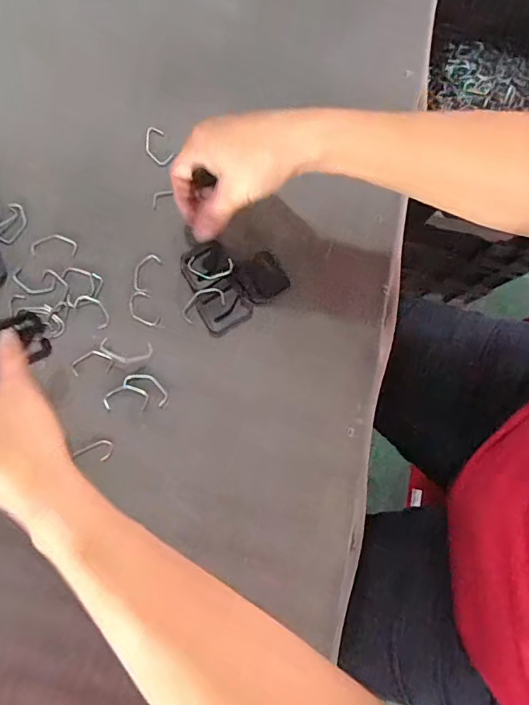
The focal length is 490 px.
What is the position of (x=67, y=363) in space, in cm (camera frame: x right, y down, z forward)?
(-15.0, 0.8, 37.6)

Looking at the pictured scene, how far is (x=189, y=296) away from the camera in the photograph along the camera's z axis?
0.388m

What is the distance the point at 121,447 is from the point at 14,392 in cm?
10.4

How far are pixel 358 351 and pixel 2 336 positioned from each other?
254 millimetres

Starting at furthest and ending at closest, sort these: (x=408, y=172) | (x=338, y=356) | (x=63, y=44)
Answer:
(x=63, y=44) > (x=338, y=356) > (x=408, y=172)

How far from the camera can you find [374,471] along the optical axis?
978 mm

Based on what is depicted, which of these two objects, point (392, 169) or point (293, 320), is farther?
point (293, 320)

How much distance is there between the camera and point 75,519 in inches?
10.02

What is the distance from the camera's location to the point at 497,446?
0.401 metres

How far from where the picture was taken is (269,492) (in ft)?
1.202

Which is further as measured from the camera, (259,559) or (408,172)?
(259,559)

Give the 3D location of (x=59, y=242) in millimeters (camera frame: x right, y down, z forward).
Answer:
(-167, -90, 395)

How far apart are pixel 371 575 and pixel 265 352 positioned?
9.33 inches

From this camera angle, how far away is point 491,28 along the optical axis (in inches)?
24.06

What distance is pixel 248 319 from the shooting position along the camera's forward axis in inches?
15.30

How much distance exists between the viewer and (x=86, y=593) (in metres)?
0.246

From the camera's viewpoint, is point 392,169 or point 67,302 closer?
point 392,169

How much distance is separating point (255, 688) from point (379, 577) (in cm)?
25.8

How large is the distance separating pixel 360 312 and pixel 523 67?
483 mm

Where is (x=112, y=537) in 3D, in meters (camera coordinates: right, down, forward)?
(-0.077, 0.093, 0.255)

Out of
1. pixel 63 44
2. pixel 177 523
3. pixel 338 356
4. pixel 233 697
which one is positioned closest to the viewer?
pixel 233 697

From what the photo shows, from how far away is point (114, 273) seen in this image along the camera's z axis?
1.283ft

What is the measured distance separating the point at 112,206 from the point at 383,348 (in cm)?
25.4
